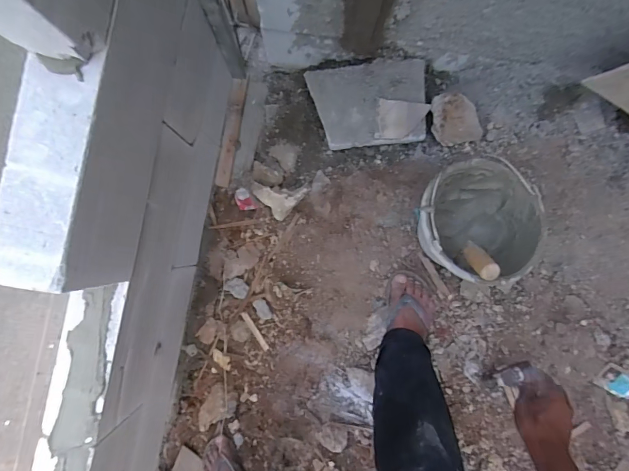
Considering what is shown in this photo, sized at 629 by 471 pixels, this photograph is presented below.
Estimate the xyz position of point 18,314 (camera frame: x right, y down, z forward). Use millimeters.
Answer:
(-1415, 377, 1767)

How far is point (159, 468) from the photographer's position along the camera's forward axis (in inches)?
39.67

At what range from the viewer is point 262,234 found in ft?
3.514

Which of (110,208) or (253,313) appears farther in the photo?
(253,313)

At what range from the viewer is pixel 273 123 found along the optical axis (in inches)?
42.47

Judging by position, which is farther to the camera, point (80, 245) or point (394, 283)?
point (394, 283)

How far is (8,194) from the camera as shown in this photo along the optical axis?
47.3 centimetres

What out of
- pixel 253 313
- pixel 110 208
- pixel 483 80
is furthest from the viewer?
pixel 253 313

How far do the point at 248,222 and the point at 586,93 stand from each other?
35.16 inches

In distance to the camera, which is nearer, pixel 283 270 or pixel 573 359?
pixel 573 359

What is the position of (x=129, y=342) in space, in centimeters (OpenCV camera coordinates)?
(-35.4, 20.5, 70.8)

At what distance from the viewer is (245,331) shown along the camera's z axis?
1.064 m

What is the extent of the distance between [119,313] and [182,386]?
481mm

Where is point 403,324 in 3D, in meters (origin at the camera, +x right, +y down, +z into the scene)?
(0.186, 0.186, 0.774)

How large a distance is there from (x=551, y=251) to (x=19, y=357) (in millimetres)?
2209

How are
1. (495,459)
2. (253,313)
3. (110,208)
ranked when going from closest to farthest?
1. (110,208)
2. (495,459)
3. (253,313)

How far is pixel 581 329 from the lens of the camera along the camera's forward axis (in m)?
0.826

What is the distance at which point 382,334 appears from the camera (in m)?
0.848

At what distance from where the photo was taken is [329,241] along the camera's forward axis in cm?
100.1

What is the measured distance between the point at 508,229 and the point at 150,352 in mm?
826

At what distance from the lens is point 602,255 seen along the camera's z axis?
2.812ft

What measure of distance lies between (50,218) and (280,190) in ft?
2.085

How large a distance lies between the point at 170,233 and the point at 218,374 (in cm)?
47.4
